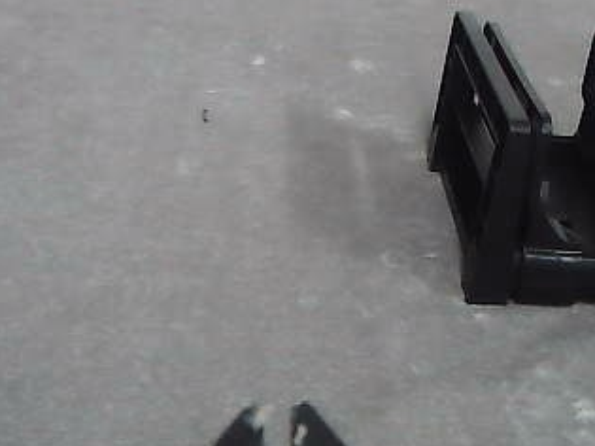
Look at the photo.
Query: Give the depth of the spot at pixel (12, 291) relative to the camera. Measure in millimetres. Just the number.
Result: 327
Query: Depth to the spot at pixel (248, 85), please. Measure in millimetres. Just the number.
Result: 504
Query: What's the z-distance of the spot at pixel (263, 242) from the camera? Measure in millimetres. Just the number.
Result: 369
Query: What distance separates the spot at pixel (484, 231) from the camera? Measure in millimetres. Just the number.
Result: 329
Query: Kindly provide the distance between the spot at pixel (12, 291) and the spot at pixel (50, 95). Measure in millimetres. Just the number.
Result: 179
Query: Guess how far the spot at pixel (431, 116) is from the lens. Measure in millimetres. Just the number.
Result: 487
Query: What's the range from the camera to the spot at pixel (229, 441)? Measure in millimetres. Just the number.
Result: 110
